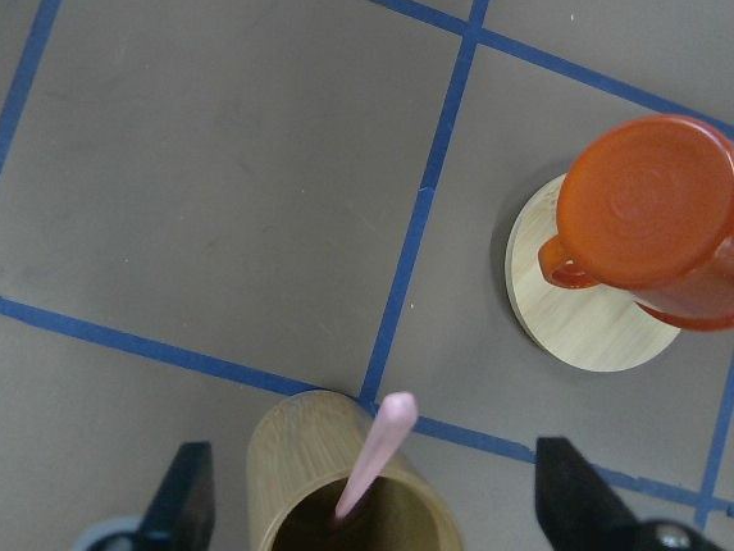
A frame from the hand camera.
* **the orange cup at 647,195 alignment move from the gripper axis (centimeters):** right by 10.3; up by 6.9
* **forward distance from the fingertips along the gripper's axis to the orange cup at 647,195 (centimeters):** 6.2
